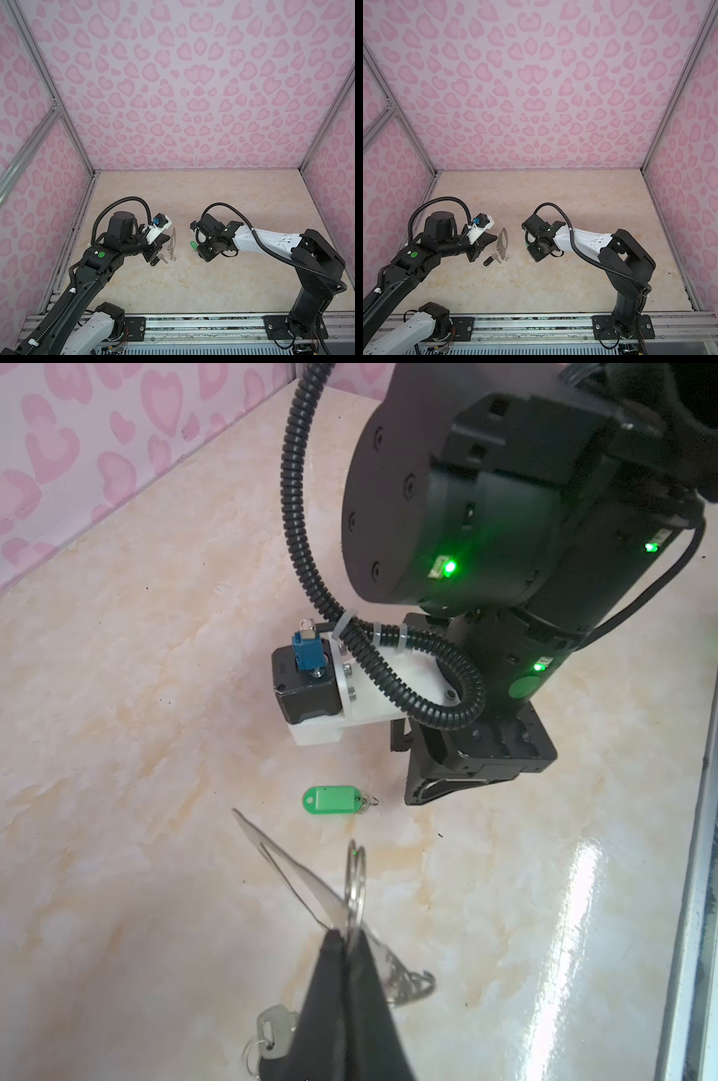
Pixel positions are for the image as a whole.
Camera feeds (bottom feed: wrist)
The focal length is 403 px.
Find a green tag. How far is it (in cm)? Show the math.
Position in the image: (334, 799)
Edge pixels: (302, 801), (374, 799)
Apparent size = sqrt((374 - 302)^2 + (801 - 799)^2) = 72 px
Real size ≈ 5.9 cm
Distance from the camera = focal length * real size / apparent size = 403 * 5.9 / 72 = 33.0 cm
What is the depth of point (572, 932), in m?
0.281
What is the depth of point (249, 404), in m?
0.684
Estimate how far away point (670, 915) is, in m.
0.286
